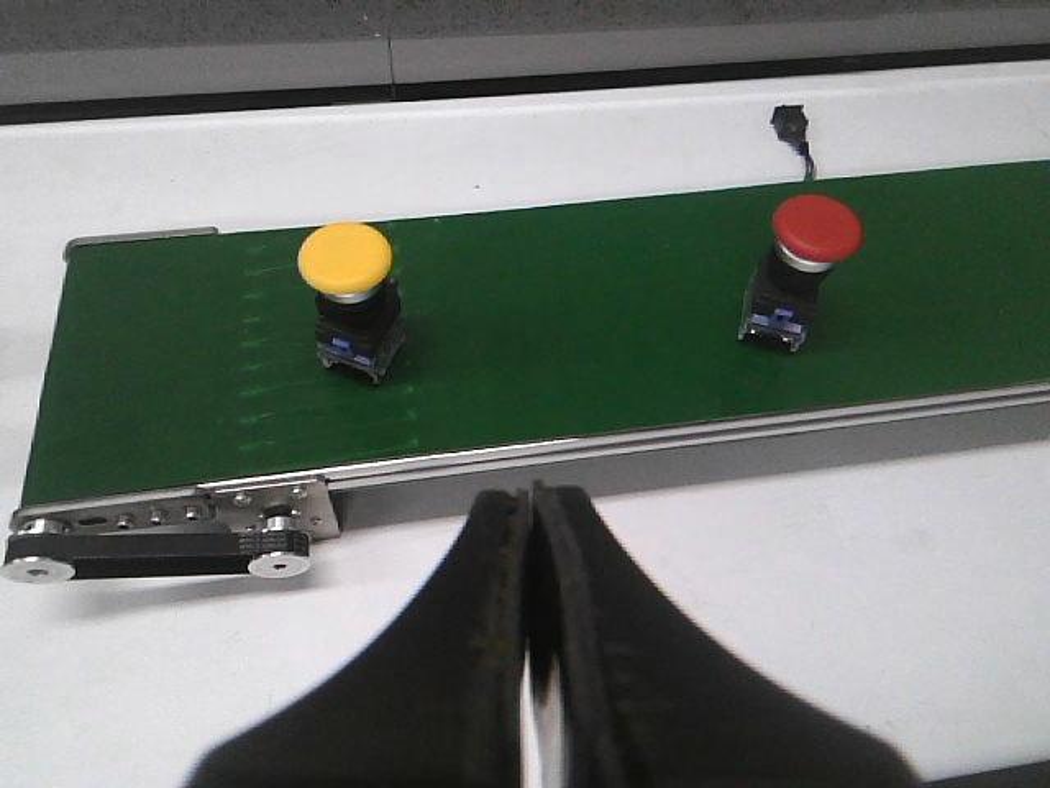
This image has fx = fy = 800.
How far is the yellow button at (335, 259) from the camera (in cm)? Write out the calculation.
Physical span ≈ 3.8 cm
Opposite edges: (299, 259), (391, 259)
Span in pixels = 391 - 299 = 92 px
Distance from the camera = focal length * physical span / span in pixels = 800 * 3.8 / 92 = 33.0 cm
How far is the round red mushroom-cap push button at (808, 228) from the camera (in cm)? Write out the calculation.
Physical span ≈ 3.7 cm
Opposite edges: (773, 228), (862, 228)
Span in pixels = 862 - 773 = 89 px
Distance from the camera = focal length * physical span / span in pixels = 800 * 3.7 / 89 = 33.3 cm
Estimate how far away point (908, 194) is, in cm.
46.0
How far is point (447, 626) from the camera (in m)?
0.08
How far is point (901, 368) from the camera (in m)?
0.40
